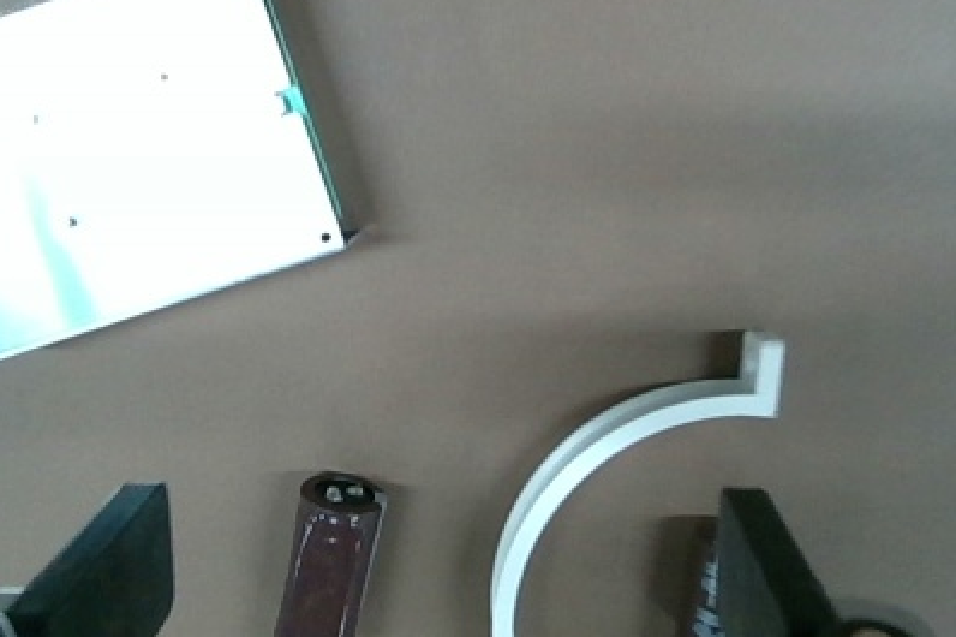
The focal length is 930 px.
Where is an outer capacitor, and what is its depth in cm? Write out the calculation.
Location: (330, 568)
Opposite edges: (290, 568), (368, 583)
Apparent span = √((368 − 290)² + (583 − 568)²) = 79 px
Physical span ≈ 2.7 cm
Depth = focal length × physical span ÷ apparent span = 930 × 2.7 ÷ 79 = 31.8 cm
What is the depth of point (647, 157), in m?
0.33
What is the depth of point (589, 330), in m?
0.33
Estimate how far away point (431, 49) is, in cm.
32.2
